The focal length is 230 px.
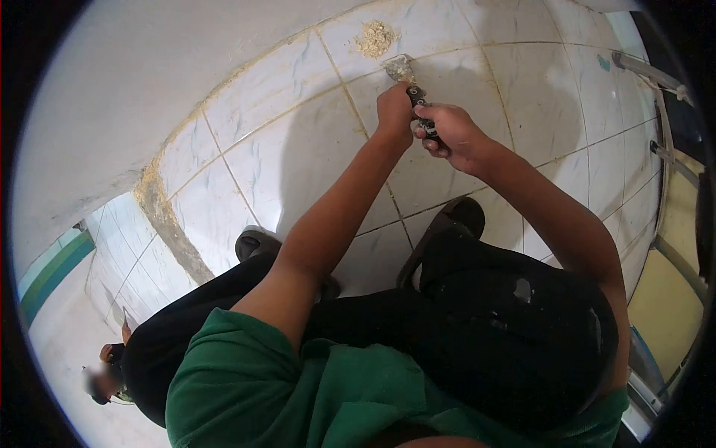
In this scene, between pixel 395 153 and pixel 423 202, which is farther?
pixel 423 202

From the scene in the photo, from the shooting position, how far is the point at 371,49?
0.328 meters

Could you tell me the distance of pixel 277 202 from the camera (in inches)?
18.22

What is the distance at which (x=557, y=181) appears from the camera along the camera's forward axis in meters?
0.425

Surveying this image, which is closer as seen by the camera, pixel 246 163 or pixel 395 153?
pixel 395 153

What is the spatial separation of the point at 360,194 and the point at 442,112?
0.146 m

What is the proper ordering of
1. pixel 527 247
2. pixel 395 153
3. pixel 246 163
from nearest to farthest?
1. pixel 395 153
2. pixel 246 163
3. pixel 527 247

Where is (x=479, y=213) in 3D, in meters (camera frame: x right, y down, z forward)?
(0.250, -0.025, 0.449)

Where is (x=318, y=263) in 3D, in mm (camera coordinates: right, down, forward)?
(-58, 50, 290)

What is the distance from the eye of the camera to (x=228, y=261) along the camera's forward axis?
53.3 centimetres

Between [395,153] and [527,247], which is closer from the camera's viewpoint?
[395,153]

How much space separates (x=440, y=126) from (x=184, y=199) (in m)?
0.593

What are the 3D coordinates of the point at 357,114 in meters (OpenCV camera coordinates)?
(-0.011, -0.204, 0.391)

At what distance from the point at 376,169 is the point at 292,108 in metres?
0.231

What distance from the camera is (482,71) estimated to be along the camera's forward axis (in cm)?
33.4

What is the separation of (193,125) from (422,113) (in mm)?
478

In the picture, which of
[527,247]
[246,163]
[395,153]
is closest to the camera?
[395,153]

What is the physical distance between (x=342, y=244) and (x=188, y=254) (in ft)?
1.724

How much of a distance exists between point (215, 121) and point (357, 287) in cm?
50.8

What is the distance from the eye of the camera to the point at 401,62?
0.324 metres

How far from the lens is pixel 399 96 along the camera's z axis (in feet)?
0.914

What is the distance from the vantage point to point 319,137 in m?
0.409

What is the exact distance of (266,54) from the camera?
1.070 ft
